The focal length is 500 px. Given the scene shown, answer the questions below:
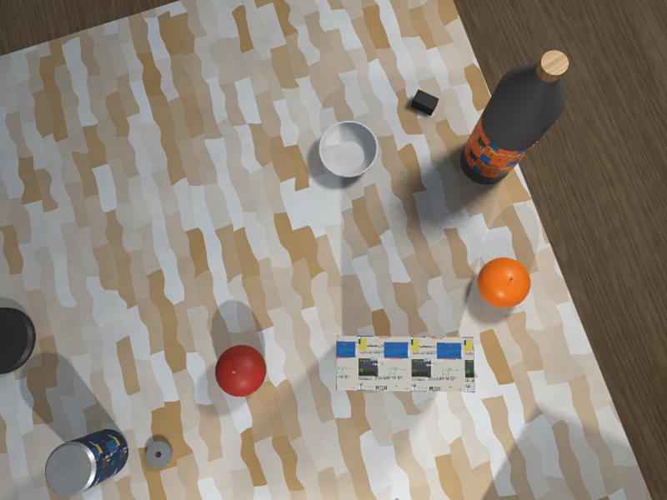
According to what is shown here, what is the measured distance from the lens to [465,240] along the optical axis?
84.2cm

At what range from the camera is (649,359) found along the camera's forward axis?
4.949ft

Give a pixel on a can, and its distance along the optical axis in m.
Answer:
[86,462], 0.705 m

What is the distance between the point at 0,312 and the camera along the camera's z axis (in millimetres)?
843

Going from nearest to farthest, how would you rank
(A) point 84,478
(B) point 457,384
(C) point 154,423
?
(B) point 457,384 → (A) point 84,478 → (C) point 154,423

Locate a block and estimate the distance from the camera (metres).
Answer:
(424, 102), 0.861 metres

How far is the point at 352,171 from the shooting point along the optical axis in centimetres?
86.7

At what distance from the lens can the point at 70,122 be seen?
3.012 feet

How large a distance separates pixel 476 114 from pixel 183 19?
573 mm

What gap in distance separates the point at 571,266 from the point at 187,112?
1.244 metres

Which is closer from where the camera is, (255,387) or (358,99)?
(255,387)

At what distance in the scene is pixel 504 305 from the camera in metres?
0.770

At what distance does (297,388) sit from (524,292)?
0.388m

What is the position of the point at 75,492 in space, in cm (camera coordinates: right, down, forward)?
(-36.0, 33.8, 69.8)

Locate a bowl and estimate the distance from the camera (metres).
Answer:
(348, 148), 0.877 metres

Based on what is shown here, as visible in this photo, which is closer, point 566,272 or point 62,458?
point 62,458

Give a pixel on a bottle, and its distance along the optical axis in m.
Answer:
[515,118], 0.625 m

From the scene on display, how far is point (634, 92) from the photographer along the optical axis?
5.437 feet

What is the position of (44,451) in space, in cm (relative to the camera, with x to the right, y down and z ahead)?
(-47.2, 32.9, 81.8)

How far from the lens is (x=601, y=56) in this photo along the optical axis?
1685 millimetres

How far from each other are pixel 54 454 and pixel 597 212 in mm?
1572
